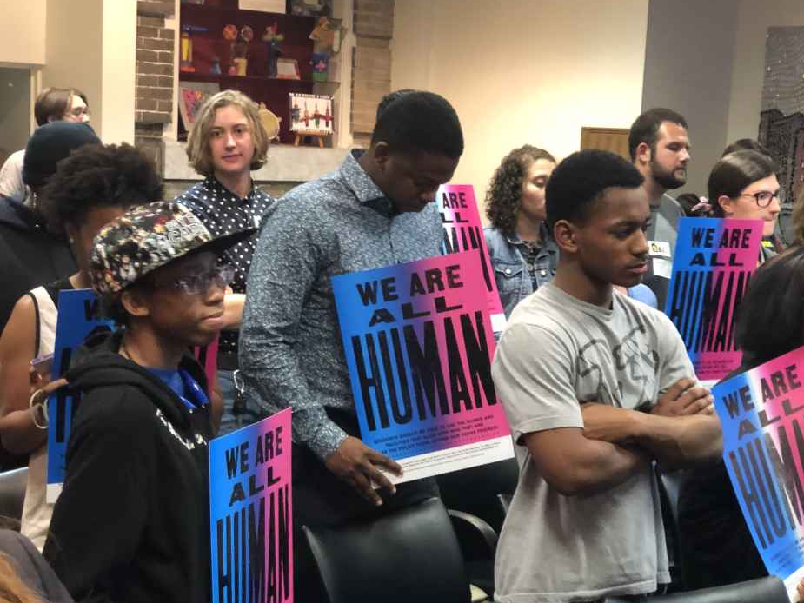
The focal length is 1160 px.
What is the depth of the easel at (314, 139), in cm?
994.5
